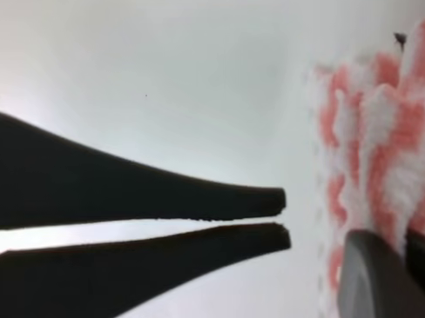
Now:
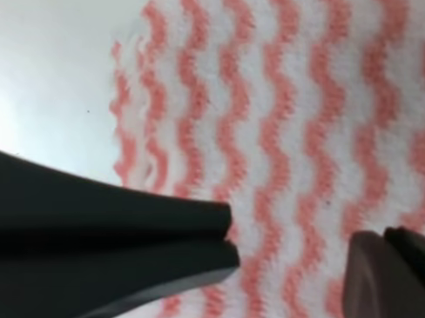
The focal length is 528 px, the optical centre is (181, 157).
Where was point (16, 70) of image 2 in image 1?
[129, 148]
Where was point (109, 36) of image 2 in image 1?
[243, 114]
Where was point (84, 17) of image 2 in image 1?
[213, 93]
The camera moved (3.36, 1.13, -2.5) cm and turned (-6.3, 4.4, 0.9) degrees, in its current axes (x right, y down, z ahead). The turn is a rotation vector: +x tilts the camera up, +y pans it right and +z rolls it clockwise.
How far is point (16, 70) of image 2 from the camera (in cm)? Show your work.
Same point in image 1: (129, 148)
Lens distortion: small
Without the rotation = (129, 148) rotated by (6.3, -4.4, -0.9) degrees = (86, 90)
Disparity in x = 86 - 16 = 70 px
Pixels from centre = 86 - 181 = -95 px
Depth = (focal length × move right - pixels from centre × move ahead) / disparity = (528 × 3.36 - (-95) × (-2.5)) / 70 = (1774.08 - 237.5) / 70 = 1536.58 / 70 = 22.0 cm
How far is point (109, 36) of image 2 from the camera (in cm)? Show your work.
Same point in image 1: (243, 114)
Lens distortion: small
Without the rotation = (243, 114) rotated by (6.3, -4.4, -0.9) degrees = (202, 55)
Disparity in x = 202 - 109 = 93 px
Pixels from centre = 202 - 181 = 21 px
Depth = (focal length × move right - pixels from centre × move ahead) / disparity = (528 × 3.36 - 21 × (-2.5)) / 93 = (1774.08 - (-52.5)) / 93 = 1826.58 / 93 = 19.6 cm
